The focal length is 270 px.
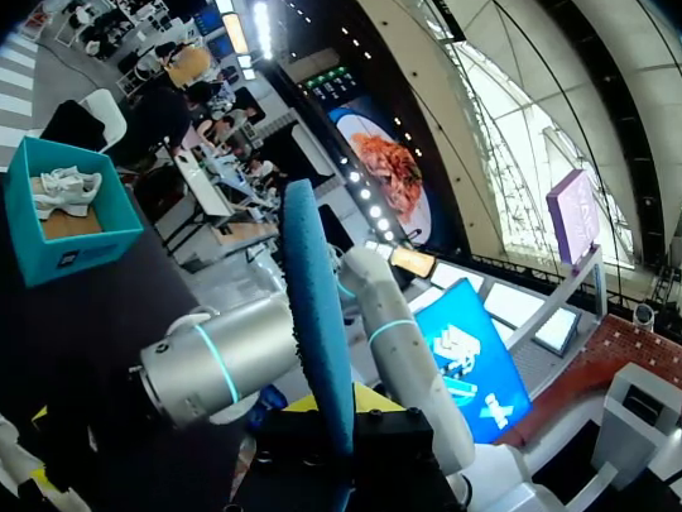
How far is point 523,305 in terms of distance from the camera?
9.511 ft

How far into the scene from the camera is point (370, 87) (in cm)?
640.1

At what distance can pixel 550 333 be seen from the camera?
2151 millimetres

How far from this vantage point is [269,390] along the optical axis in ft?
6.99

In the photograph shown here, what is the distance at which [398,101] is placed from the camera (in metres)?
5.80

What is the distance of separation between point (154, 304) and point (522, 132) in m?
6.12

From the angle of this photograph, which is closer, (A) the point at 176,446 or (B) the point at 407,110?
(A) the point at 176,446

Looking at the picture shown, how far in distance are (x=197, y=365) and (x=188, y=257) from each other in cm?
258.1

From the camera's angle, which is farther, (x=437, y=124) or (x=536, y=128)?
(x=437, y=124)

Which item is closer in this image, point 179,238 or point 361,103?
point 179,238

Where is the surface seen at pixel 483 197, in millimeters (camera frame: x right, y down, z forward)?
(3318, -1436, 5575)

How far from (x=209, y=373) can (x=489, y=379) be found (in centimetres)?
154.9

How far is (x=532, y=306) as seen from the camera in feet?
9.06

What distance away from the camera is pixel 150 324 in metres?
0.60

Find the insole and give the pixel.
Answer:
[320,300]

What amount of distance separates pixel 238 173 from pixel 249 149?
82.36 inches

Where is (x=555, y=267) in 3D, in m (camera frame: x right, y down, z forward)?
(3.989, 0.106, 3.821)

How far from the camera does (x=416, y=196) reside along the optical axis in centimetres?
648.3
